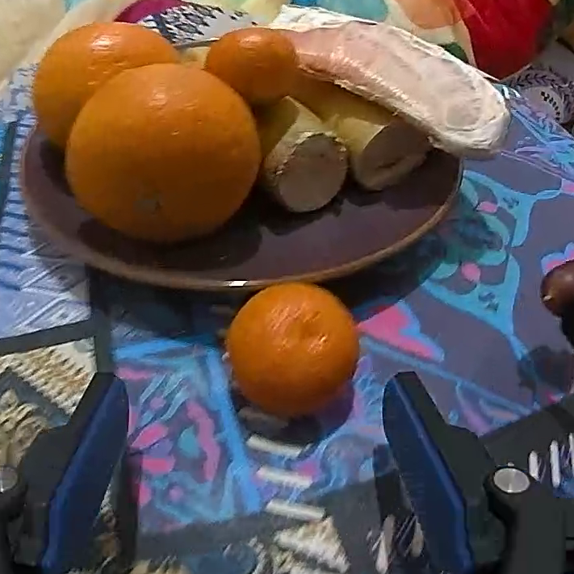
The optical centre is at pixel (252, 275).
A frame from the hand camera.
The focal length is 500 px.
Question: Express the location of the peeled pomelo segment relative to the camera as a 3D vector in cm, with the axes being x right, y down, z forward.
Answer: (5.5, -6.1, 17.1)

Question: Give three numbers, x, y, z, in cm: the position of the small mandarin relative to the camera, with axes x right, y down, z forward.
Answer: (0.9, 2.3, 12.6)

